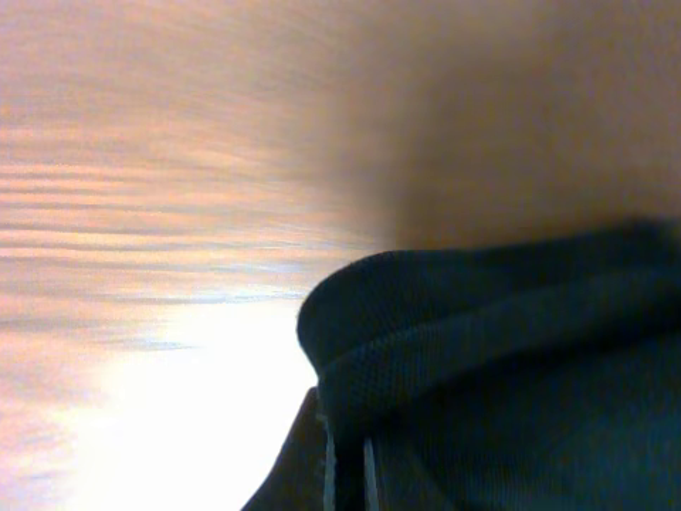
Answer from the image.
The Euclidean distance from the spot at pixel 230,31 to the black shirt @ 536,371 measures 163 mm.
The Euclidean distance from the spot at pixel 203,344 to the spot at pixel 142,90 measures 98 mm.
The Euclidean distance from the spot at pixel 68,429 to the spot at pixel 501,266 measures 178 mm.
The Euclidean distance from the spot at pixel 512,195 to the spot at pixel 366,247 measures 55 mm.
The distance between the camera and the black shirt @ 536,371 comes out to 158 mm.
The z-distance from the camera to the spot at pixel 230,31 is 168 mm.
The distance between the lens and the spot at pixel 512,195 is 161 mm.
